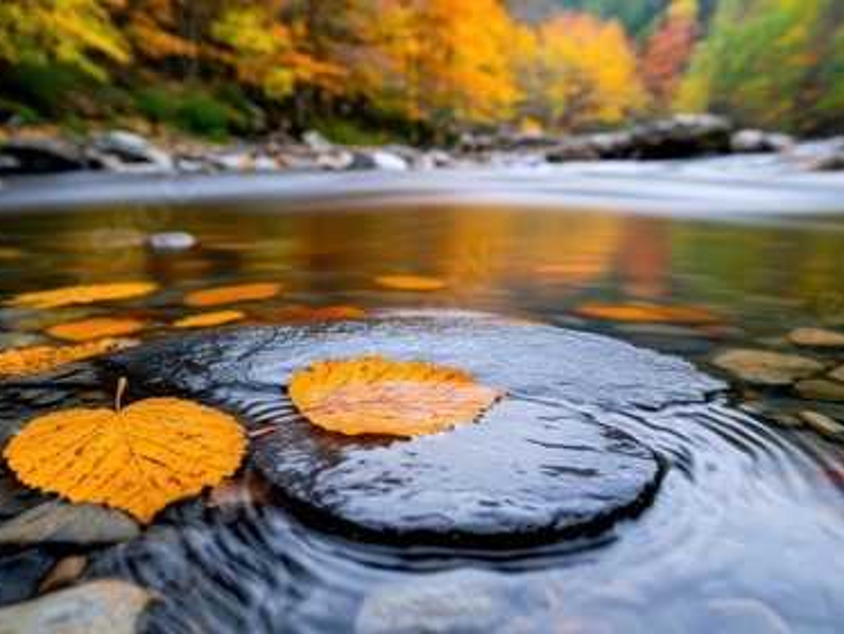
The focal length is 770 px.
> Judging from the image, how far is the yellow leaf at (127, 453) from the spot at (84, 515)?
3.0 centimetres.
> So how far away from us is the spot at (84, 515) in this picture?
20.2 centimetres.
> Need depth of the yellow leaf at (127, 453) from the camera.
23.0 centimetres.
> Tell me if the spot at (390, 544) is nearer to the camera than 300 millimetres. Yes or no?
Yes.
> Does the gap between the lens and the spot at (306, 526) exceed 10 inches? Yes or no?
No.
